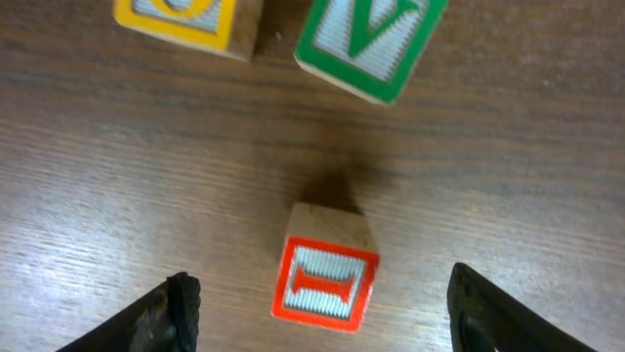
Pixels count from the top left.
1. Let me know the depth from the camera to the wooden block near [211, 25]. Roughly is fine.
8 cm
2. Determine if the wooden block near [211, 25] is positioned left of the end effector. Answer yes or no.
yes
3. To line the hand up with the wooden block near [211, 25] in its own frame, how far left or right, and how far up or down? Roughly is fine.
left by 3 cm, then up by 7 cm
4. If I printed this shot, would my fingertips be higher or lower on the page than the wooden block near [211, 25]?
lower
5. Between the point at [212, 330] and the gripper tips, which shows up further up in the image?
the gripper tips
